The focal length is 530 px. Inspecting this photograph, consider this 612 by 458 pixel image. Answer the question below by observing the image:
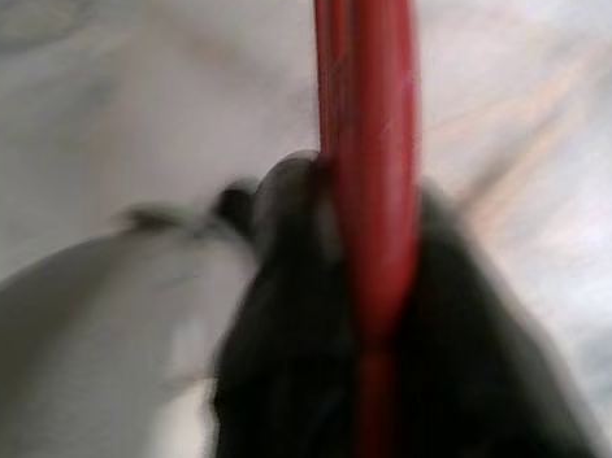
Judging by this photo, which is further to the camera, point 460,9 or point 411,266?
point 460,9

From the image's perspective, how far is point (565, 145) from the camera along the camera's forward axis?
1.956 ft

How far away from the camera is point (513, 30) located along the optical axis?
58.3 cm

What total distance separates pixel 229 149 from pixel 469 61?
283 millimetres

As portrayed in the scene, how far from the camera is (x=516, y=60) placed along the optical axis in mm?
587

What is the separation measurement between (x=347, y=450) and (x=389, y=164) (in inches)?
1.25

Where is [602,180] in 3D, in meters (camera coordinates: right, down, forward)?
(0.327, -0.054, 0.601)

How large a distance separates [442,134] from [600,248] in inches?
8.60

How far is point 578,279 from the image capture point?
612mm

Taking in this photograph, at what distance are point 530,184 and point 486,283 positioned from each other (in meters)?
0.586

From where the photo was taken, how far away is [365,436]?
0.204 ft

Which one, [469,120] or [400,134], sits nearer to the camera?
[400,134]

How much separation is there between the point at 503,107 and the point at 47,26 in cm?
57.0

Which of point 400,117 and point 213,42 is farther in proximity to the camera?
point 213,42

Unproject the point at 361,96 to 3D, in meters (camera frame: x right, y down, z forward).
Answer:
(0.006, -0.015, 0.061)

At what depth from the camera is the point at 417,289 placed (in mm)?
63

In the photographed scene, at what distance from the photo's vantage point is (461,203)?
59.7cm

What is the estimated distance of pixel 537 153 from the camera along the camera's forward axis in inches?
23.47

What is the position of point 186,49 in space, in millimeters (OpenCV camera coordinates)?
(-135, -204, 590)

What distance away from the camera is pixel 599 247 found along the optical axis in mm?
609

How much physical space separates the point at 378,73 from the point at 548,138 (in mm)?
600
